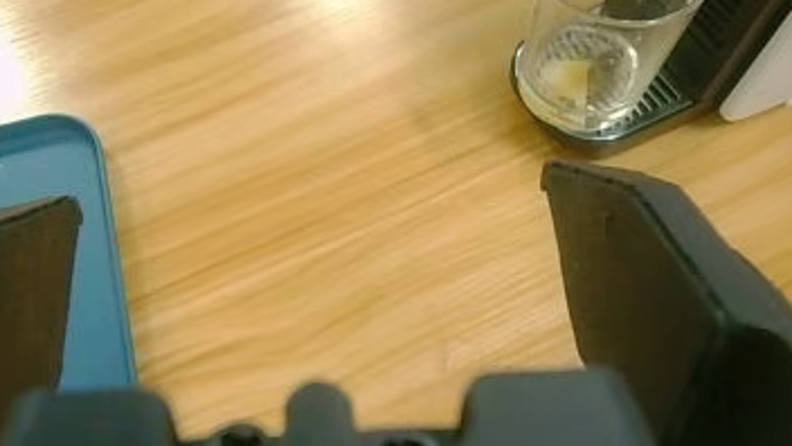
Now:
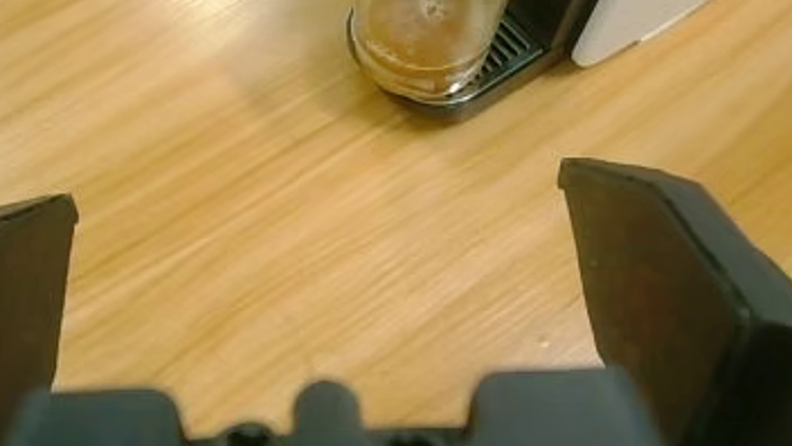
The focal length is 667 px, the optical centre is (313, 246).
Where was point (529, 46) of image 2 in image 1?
[680, 97]
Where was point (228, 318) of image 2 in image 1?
[377, 300]
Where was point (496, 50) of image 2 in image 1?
[648, 98]
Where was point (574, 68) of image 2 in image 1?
[720, 121]
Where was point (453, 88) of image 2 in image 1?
[602, 126]
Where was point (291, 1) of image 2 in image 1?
[459, 35]
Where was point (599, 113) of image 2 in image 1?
[739, 165]
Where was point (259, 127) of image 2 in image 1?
[420, 141]
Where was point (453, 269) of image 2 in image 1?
hidden
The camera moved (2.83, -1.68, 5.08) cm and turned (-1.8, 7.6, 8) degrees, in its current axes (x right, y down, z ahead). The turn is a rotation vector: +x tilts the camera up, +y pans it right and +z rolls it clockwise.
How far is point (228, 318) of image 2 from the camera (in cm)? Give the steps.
Match in image 1: (377, 300)
Lens distortion: small
Corrected for the turn = (377, 300) rotated by (1.8, -7.6, -8) degrees = (294, 276)
Parallax in x = 294 − 228 = 66 px
Pixels from centre = 294 − 313 = -19 px
Depth = (focal length × move right − pixels from centre × move ahead) ÷ parallax = (667 × 2.83 − (-19) × 5.08) ÷ 66 = (1887.61 − (-96.52)) ÷ 66 = 1984.13 ÷ 66 = 30.1 cm
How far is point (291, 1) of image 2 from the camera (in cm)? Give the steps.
Match in image 1: (459, 35)
Lens distortion: small
Corrected for the turn = (459, 35) rotated by (1.8, -7.6, -8) degrees = (338, 3)
Parallax in x = 338 − 291 = 47 px
Pixels from centre = 338 − 313 = 25 px
Depth = (focal length × move right − pixels from centre × move ahead) ÷ parallax = (667 × 2.83 − 25 × 5.08) ÷ 47 = (1887.61 − 127) ÷ 47 = 1760.61 ÷ 47 = 37.5 cm
